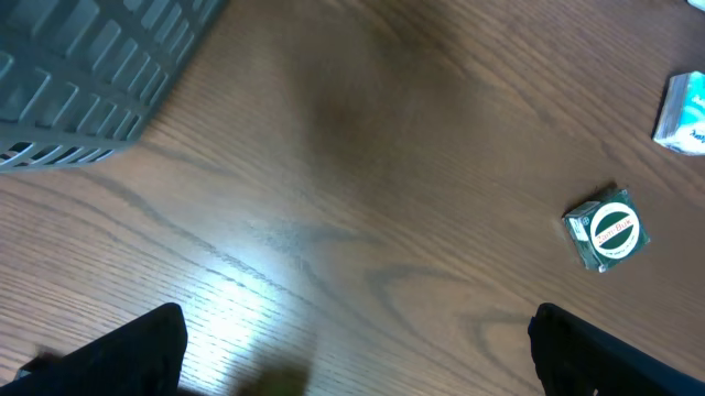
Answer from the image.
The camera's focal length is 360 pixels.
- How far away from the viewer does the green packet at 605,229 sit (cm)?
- 35.1 cm
